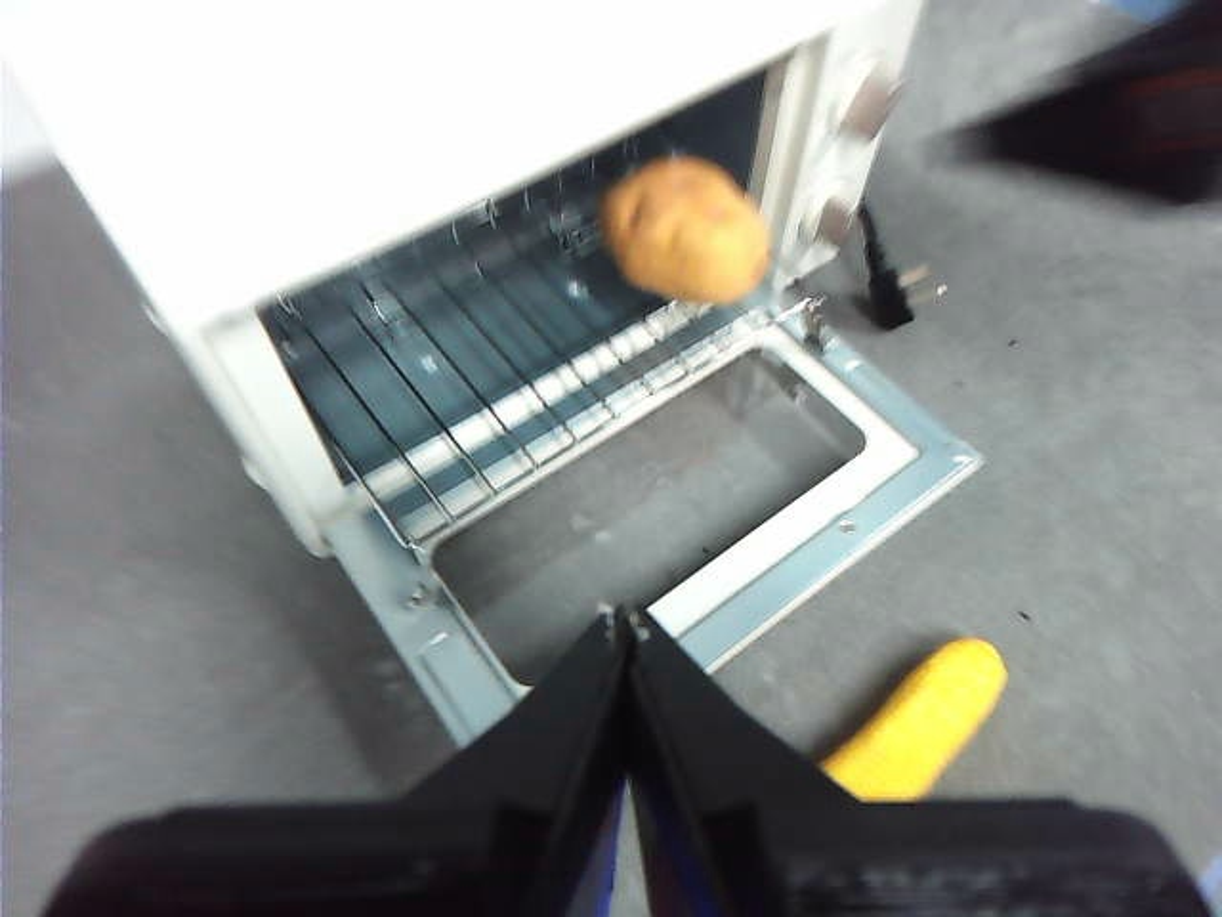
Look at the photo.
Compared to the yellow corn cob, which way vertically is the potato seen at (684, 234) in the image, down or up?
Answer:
Up.
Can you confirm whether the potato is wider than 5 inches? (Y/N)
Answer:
N.
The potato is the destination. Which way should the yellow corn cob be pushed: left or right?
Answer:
Left.
